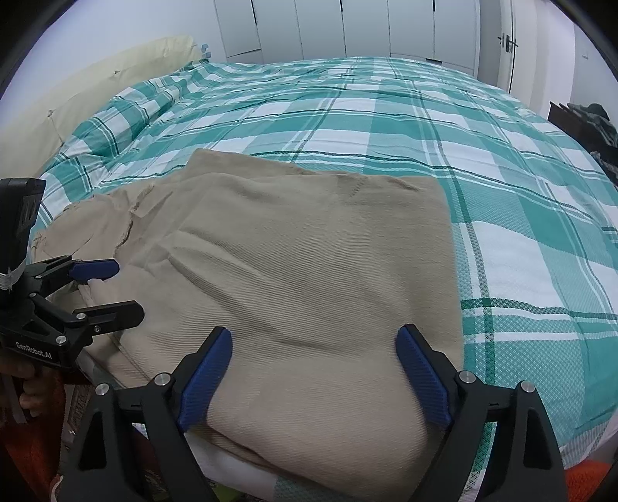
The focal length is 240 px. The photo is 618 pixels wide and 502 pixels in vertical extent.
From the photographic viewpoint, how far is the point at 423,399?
7.3 centimetres

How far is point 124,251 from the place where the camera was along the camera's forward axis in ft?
0.623

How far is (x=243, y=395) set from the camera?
0.290 feet

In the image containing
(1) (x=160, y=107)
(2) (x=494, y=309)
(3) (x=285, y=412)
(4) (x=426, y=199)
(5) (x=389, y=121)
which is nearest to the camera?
(3) (x=285, y=412)

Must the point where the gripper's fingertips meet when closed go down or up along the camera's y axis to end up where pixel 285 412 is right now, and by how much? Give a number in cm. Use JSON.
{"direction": "down", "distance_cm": 2.2}

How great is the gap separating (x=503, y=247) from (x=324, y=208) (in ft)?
0.464

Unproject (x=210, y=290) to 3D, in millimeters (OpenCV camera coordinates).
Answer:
(-58, 15, 127)

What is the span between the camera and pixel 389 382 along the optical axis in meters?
0.089

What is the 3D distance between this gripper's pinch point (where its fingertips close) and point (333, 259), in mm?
41

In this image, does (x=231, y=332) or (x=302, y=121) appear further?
(x=302, y=121)

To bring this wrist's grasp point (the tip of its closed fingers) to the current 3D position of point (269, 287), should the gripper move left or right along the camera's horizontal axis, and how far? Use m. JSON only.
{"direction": "left", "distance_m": 0.023}

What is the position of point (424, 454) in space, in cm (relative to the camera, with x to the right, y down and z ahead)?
(4.3, 7.3, 6.2)

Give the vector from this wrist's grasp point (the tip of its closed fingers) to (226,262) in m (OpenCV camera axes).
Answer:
(-0.052, -0.038, 0.008)

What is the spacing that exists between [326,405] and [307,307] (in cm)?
4.9

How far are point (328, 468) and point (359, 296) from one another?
8.3 cm

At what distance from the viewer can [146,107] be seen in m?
0.557

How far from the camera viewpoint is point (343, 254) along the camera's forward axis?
134 mm

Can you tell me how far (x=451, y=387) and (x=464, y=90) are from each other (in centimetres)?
80.8

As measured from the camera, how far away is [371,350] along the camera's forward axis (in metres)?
0.104

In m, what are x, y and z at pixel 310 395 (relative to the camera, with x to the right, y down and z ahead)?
(-0.001, 0.054, 0.088)

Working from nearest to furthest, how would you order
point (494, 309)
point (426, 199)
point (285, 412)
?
point (285, 412), point (494, 309), point (426, 199)

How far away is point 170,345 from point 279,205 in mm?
112

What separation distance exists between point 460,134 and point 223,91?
87.8 cm

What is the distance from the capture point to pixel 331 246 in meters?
0.137

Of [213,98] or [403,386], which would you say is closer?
[403,386]

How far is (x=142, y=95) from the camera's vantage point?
21.82 inches

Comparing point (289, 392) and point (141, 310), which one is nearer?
point (289, 392)
